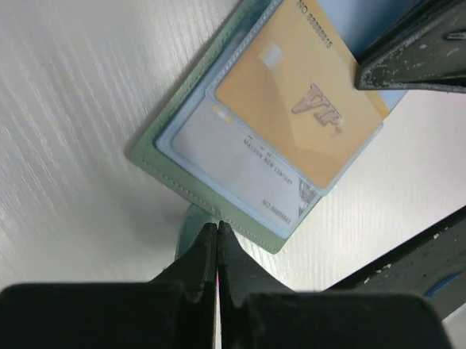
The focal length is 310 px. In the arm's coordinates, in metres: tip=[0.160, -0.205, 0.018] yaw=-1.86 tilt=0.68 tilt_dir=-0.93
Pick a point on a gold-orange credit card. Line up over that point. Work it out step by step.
Gold-orange credit card: at (288, 87)
Where the gripper would land: (210, 223)
Offset right in the image ≈ 0.033 m
Offset up in the image ≈ 0.065 m
Image right, in the arm's axes = (cos(yaw), sin(yaw)) = (cos(-1.86), sin(-1.86)) = (-0.285, -0.958)
Image up, in the arm's axes = (-sin(yaw), cos(yaw)) = (0.958, -0.285)
Move = offset right × image right + offset up × image up = 0.033 × (-0.285, -0.958) + 0.065 × (0.958, -0.285) = (0.053, -0.050) m
Goal = tip + move = (0.160, -0.205) + (0.053, -0.050) = (0.213, -0.255) m
Length of the move = √(0.053² + (-0.050)²) = 0.073 m
Lined up to begin with (within 0.02 m)? 0.073 ≥ 0.02, so no
